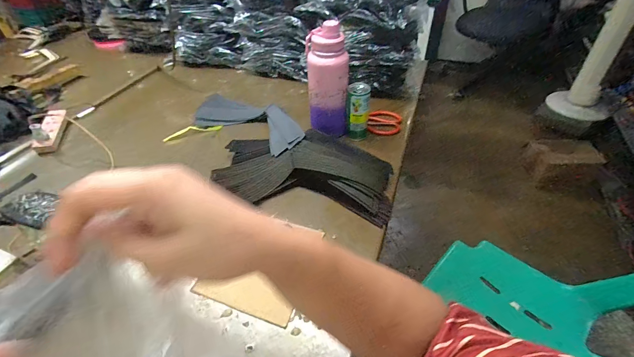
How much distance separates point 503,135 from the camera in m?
1.438

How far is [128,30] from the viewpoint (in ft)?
3.592

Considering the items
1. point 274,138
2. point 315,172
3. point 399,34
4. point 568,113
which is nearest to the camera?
point 315,172

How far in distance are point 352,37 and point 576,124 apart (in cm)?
173.9

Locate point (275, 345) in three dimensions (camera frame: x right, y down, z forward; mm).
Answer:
(-57, 228, 429)

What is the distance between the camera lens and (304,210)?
617mm

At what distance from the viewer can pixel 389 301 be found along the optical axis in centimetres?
25.9

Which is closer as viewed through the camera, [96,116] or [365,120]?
[365,120]

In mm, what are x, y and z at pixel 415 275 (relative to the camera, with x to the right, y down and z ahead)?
(397, 391, 1265)

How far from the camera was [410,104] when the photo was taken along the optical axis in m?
0.875

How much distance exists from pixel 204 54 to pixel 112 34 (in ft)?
1.235

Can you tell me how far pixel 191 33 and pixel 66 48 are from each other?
568mm

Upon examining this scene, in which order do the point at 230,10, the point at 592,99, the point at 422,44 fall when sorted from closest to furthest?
the point at 230,10, the point at 422,44, the point at 592,99

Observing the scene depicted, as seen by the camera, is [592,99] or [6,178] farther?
[592,99]

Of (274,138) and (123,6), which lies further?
(123,6)

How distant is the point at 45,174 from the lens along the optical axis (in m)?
0.682

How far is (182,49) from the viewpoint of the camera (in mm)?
1010

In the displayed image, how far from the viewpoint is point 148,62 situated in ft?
3.849

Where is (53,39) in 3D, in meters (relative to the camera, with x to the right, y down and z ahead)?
(-1.031, -0.541, 1.226)

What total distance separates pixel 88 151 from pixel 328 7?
2.215ft

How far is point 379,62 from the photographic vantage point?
799 millimetres

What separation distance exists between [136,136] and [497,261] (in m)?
1.004

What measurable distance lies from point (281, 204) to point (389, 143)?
0.331 meters
